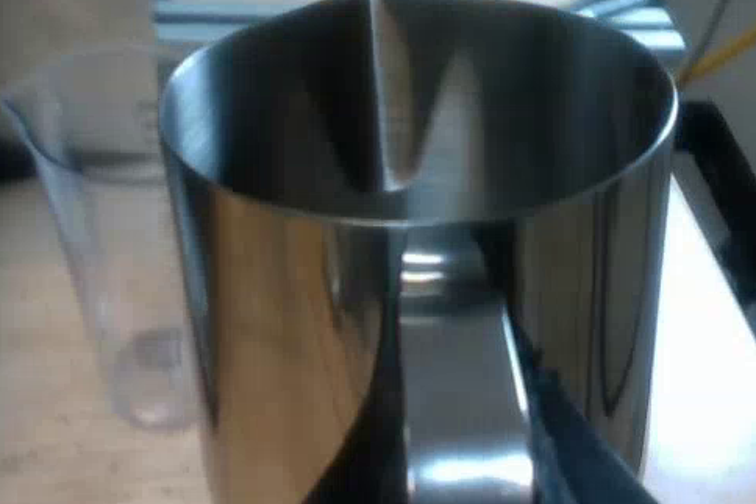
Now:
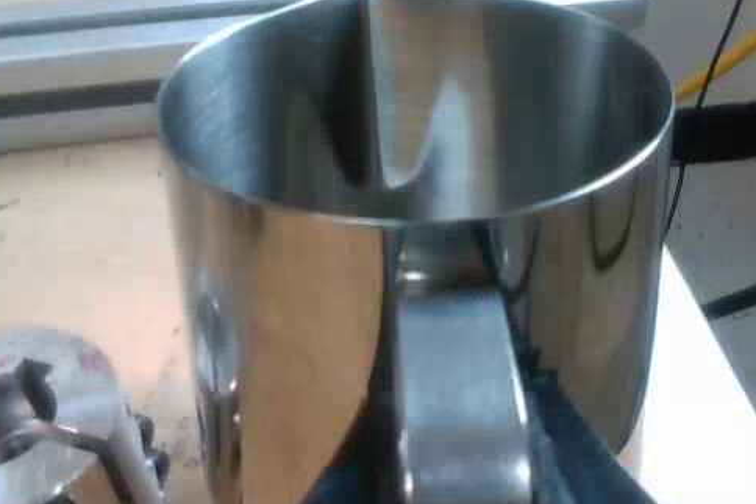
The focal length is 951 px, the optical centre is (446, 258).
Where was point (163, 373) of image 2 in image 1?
hidden
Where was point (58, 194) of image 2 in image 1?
hidden
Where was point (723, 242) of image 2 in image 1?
hidden
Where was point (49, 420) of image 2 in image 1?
hidden
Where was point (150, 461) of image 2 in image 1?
hidden
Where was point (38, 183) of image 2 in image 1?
hidden
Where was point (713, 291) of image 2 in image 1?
hidden
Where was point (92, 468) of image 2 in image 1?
hidden
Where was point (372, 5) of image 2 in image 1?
moved
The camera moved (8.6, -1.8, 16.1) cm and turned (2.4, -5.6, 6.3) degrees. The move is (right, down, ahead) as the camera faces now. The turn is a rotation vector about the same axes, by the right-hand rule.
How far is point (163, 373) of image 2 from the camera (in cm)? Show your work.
Match in image 1: hidden, so can't triangulate
Depth ≈ 22.0 cm
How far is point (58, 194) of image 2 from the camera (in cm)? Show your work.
Match in image 1: hidden, so can't triangulate
Depth ≈ 26.5 cm
